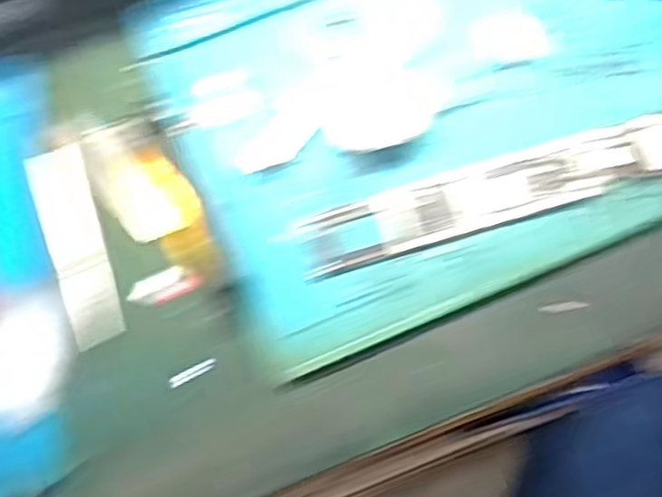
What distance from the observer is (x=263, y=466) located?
33.7 centimetres

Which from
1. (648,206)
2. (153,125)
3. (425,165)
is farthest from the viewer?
(153,125)

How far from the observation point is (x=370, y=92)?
1.249ft

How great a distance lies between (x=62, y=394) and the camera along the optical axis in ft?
1.136

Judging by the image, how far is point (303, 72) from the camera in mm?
393

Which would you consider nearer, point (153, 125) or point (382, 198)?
point (382, 198)

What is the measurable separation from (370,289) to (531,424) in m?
0.187

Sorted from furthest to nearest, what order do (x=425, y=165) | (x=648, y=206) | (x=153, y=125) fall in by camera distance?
1. (x=153, y=125)
2. (x=425, y=165)
3. (x=648, y=206)

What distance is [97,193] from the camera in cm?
39.5

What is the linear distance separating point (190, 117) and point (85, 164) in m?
0.061

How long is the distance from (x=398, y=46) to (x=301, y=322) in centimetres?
16.1

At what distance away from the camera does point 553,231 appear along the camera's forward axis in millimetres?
337

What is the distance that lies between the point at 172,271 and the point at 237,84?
10.9cm

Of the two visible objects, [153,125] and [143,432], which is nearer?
[143,432]

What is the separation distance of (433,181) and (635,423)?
0.869 ft

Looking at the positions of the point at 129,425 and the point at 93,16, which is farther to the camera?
the point at 93,16

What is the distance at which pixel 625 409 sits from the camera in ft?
1.584

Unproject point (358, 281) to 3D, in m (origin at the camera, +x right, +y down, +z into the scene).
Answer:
(0.015, 0.017, 0.349)

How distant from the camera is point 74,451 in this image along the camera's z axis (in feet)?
1.105

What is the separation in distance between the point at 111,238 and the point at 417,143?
16.5 cm

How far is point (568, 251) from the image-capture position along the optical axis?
13.06 inches

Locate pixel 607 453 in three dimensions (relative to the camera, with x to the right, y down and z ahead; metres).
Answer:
(0.206, 0.152, 0.488)

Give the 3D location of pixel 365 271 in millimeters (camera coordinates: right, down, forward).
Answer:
(19, 12, 350)
